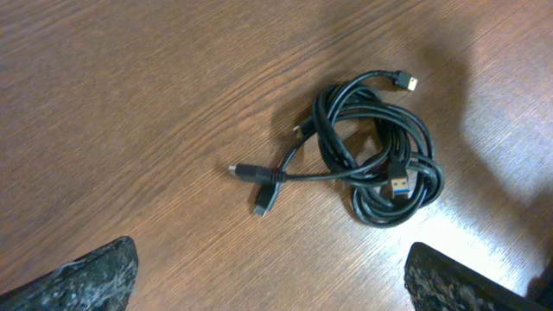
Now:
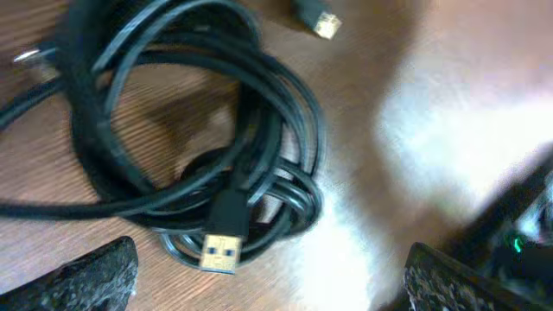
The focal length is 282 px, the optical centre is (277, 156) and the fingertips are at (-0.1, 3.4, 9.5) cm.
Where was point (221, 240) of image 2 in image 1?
[397, 180]
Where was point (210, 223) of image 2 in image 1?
[388, 175]
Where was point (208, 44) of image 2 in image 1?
[360, 107]
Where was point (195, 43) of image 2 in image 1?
[354, 108]
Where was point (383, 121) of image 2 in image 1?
[468, 127]
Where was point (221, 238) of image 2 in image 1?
[397, 179]
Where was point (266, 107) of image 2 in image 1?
[394, 129]
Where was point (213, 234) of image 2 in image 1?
[393, 178]
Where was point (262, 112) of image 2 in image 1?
[392, 132]
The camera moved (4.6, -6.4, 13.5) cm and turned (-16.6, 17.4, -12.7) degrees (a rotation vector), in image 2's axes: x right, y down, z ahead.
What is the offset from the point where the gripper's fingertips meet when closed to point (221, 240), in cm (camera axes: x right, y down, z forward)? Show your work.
In image 1: (397, 180)
Lens distortion: small
Without the rotation = (397, 180) rotated by (16.6, -17.4, 12.7) degrees = (307, 114)
Parallax in y = 114 - 240 = -126 px
Pixels from centre = 114 - 156 = -42 px
Depth = (focal length * move down - pixels from centre * move ahead) / parallax = (282 * (-6.4) - (-42) * 13.5) / (-126) = (-1804.8 - (-567)) / (-126) = -1237.8 / (-126) = 9.8 cm
Right of the camera = (x - centre x) * depth / focal length = (221 - 277) * 9.8 / 282 = -1.9 cm
Down from the camera = (y - centre y) * depth / focal length = (240 - 156) * 9.8 / 282 = 2.9 cm
Offset = (right, down, depth) - fingertips = (-1.9, 2.9, 9.8) - (-0.1, 3.4, 9.5) = (-1.8, -0.5, 0.3) cm
Is that point where the fingertips would close? yes
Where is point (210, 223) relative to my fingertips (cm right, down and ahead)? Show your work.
In image 1: (388, 175)
Lens distortion: small
Without the rotation = (388, 175) rotated by (16.6, -17.4, 12.7) degrees = (300, 107)
Parallax in y = 107 - 223 = -116 px
Pixels from centre = 107 - 156 = -49 px
Depth = (focal length * move down - pixels from centre * move ahead) / parallax = (282 * (-6.4) - (-49) * 13.5) / (-116) = (-1804.8 - (-661.5)) / (-116) = -1143.3 / (-116) = 9.9 cm
Right of the camera = (x - centre x) * depth / focal length = (210 - 277) * 9.9 / 282 = -2.4 cm
Down from the camera = (y - centre y) * depth / focal length = (223 - 156) * 9.9 / 282 = 2.4 cm
Offset = (right, down, depth) - fingertips = (-2.4, 2.4, 9.9) - (-0.1, 3.4, 9.5) = (-2.3, -1.0, 0.4) cm
Is that point where the fingertips would close? maybe
